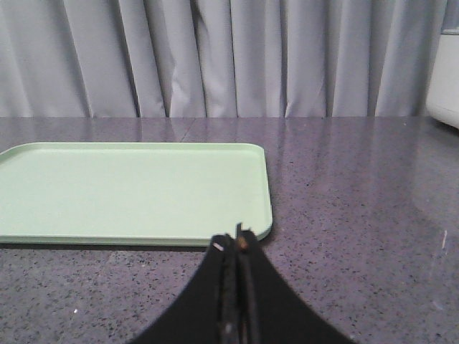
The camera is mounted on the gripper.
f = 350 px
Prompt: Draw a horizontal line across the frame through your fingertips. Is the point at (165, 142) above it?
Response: Yes.

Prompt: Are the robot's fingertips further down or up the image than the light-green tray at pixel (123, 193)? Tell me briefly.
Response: The robot's fingertips are further down in the image.

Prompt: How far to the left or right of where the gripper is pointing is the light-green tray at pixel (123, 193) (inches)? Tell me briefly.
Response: About 4.8 inches left, I think.

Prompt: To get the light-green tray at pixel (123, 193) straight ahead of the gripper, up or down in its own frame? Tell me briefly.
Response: It's down.

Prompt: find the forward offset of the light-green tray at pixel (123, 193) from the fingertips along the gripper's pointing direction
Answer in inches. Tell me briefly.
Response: 10.3 inches ahead.

